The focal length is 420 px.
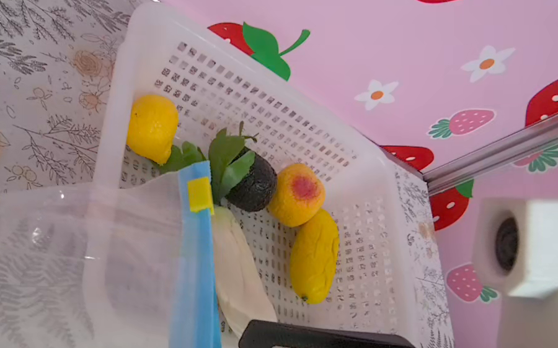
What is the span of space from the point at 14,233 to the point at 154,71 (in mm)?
180

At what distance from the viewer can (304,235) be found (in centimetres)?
48.4

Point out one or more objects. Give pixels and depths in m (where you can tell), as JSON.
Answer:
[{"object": "white perforated basket", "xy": [139, 33], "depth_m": 0.323}, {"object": "yellow lemon", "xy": [153, 126], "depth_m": 0.368}, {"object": "light-blue zipper", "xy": [196, 310]}]

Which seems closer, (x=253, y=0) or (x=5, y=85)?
(x=5, y=85)

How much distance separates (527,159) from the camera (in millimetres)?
824

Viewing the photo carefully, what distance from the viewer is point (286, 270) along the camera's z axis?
48.7 centimetres

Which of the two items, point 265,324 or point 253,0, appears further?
point 253,0

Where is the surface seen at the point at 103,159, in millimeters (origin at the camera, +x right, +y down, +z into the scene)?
(-114, -9, 258)

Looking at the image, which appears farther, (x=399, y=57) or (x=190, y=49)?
(x=399, y=57)

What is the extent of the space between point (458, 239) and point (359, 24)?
453mm

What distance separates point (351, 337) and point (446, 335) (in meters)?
0.595

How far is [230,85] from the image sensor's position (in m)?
0.418

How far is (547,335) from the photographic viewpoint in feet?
0.494

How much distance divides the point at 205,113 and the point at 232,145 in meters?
0.054

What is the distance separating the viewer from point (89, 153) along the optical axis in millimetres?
366

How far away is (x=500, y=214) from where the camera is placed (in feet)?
0.556

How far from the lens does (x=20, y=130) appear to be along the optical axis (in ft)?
1.076

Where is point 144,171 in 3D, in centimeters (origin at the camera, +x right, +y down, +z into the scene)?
(-13.3, -0.1, 39.4)
